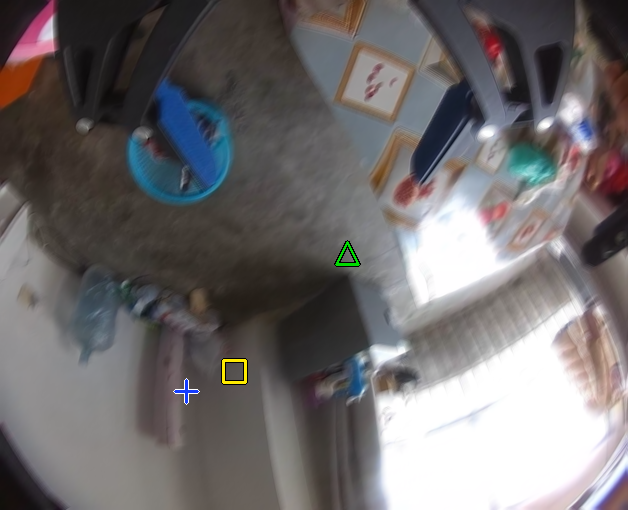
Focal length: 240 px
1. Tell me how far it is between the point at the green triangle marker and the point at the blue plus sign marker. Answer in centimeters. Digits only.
136.6
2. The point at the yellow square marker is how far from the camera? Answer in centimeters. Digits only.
122.7
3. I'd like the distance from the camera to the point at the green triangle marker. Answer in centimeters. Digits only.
109.9
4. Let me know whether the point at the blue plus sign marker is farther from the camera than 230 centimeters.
no
